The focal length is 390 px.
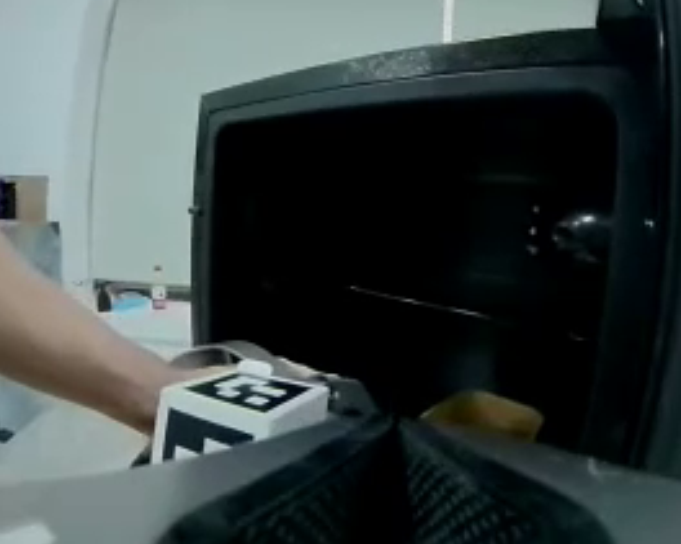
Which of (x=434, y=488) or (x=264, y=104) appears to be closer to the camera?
(x=434, y=488)

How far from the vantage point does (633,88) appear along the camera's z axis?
0.410ft

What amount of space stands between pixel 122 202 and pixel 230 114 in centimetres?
174.1

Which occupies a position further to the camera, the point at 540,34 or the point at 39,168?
the point at 39,168

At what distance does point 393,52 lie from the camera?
0.669ft

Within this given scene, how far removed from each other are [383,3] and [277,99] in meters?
1.871

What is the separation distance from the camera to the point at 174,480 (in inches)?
3.00

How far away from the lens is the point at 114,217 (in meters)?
1.767

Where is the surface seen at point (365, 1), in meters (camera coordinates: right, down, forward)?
(0.089, -1.347, 1.671)

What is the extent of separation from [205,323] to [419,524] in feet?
0.995

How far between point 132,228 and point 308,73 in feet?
5.943

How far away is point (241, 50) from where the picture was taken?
5.525 feet

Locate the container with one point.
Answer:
(481, 411)

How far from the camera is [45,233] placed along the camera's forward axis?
1.583 metres

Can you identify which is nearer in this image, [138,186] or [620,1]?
[620,1]

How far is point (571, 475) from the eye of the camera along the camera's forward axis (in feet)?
0.231

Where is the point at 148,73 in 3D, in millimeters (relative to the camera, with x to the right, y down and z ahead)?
(-956, -929, 1675)

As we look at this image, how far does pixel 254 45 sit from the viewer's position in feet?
5.524
